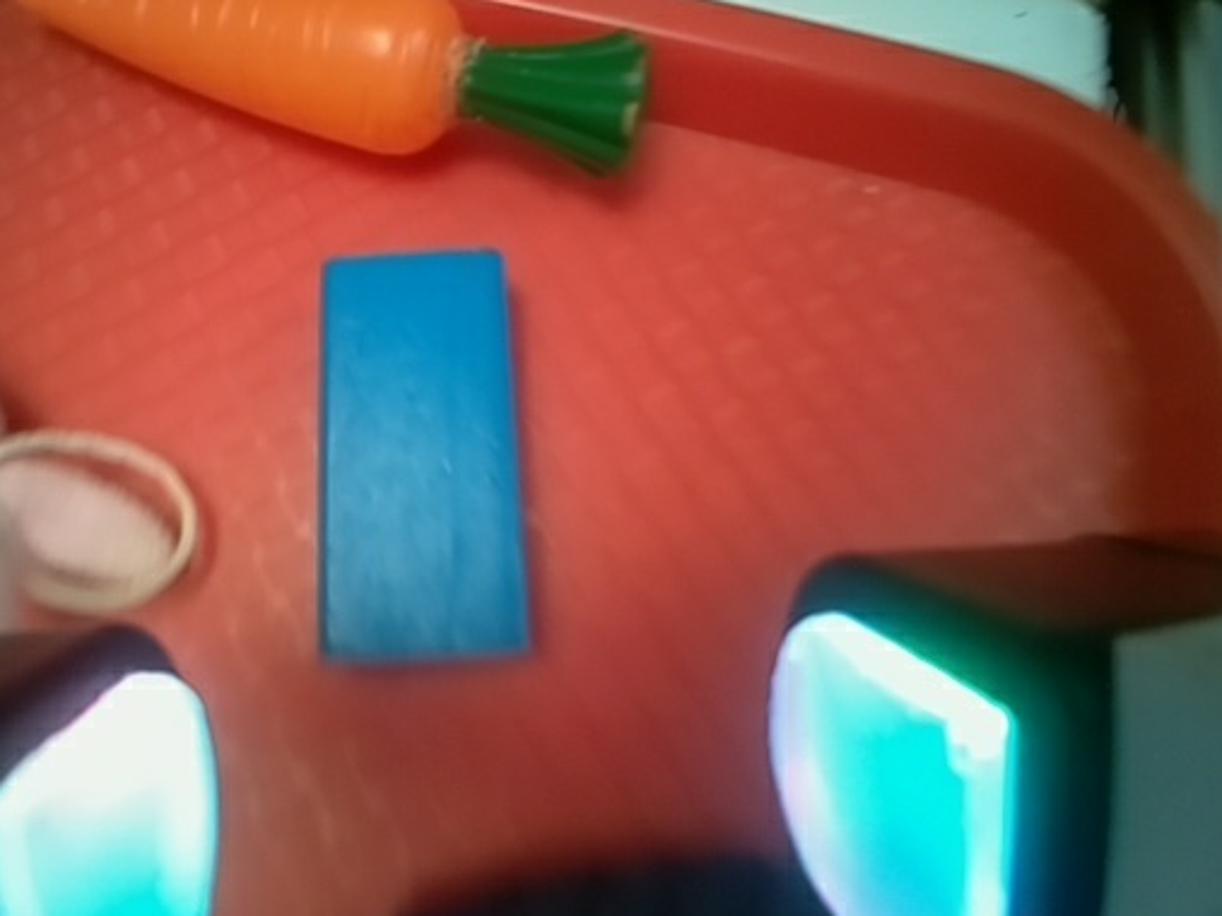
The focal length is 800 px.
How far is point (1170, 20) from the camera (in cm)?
15.3
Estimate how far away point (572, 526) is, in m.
0.129
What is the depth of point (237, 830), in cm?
11.7
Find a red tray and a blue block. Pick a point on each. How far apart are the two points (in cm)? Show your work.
Red tray: pixel (888, 297), depth ≈ 13.8 cm
Blue block: pixel (423, 560), depth ≈ 11.5 cm
Offset across the image ≈ 8.9 cm
Depth offset = 13.8 − 11.5 = 2.3 cm
Straight-line distance = √(offset across the image² + depth offset²) = √(8.9² + 2.3²) = 9.2 cm
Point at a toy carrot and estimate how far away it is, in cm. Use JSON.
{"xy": [362, 61], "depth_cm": 12.9}
